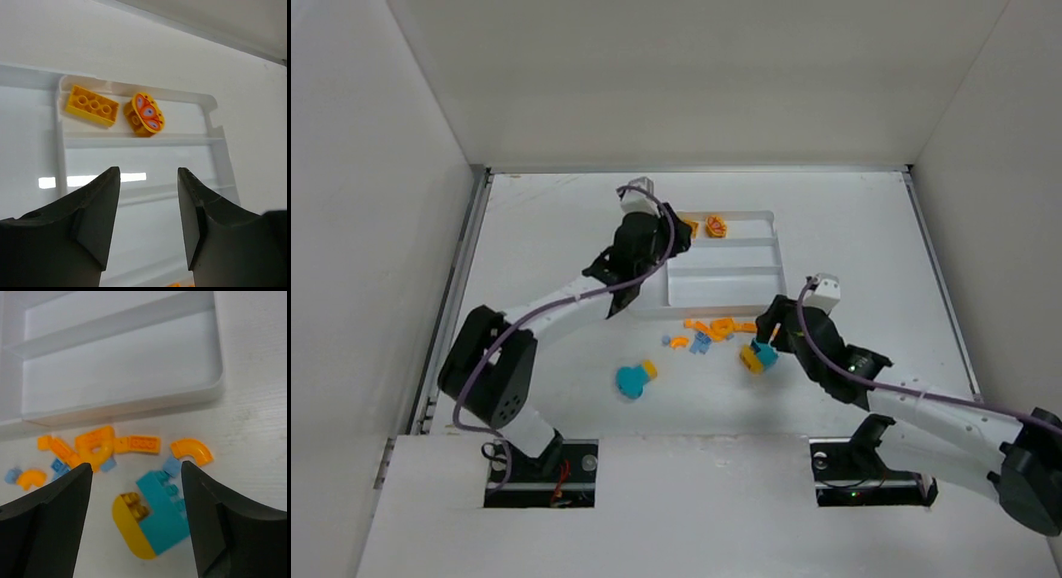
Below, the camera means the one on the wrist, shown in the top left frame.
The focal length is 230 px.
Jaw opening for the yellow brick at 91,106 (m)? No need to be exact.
Something like 0.04 m.
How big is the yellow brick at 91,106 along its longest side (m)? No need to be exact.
0.06 m or so.
